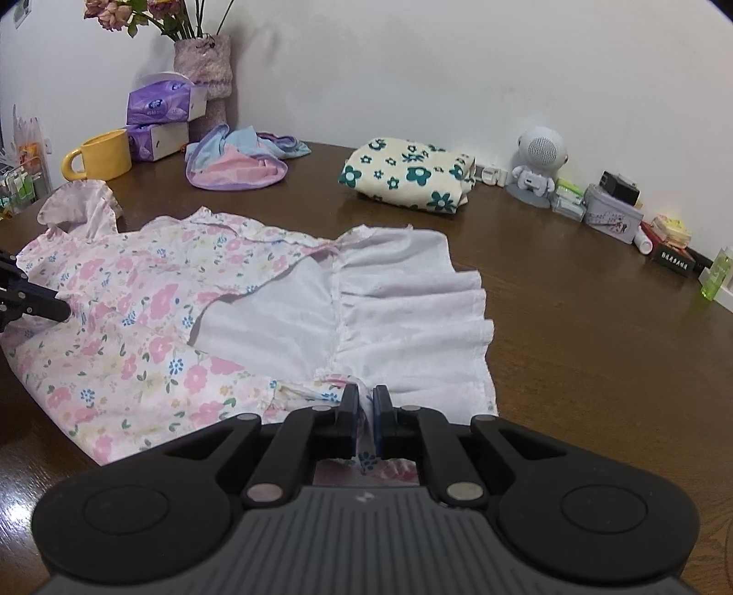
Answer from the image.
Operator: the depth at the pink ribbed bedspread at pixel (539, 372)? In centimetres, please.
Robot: not found
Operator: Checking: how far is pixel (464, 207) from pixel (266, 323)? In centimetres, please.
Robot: 32.6 cm
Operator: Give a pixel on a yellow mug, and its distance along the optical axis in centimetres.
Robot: (99, 156), 40.5 cm
